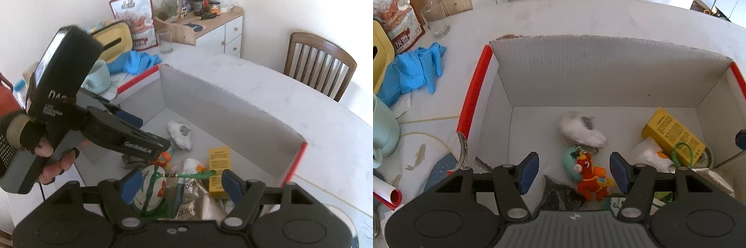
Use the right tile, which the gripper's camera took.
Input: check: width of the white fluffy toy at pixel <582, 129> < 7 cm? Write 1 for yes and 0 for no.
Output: 1
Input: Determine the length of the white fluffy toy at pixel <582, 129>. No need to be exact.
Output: 5 cm
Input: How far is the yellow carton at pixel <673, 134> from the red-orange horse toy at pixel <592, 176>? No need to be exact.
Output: 9 cm
